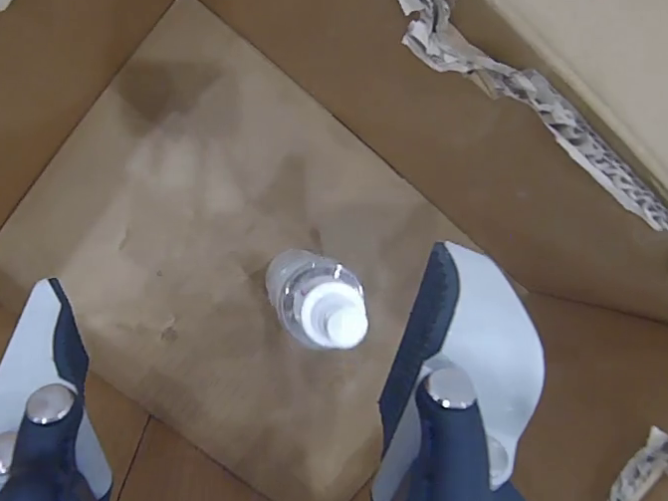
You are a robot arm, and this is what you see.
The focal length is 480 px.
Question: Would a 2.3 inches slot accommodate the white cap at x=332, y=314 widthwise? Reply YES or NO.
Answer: YES

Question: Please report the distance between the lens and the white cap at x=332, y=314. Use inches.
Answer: approx. 7.2 inches

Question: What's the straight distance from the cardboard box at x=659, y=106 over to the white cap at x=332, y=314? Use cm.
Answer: approx. 13.1 centimeters

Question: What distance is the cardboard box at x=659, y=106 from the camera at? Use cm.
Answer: approx. 15.0 centimeters

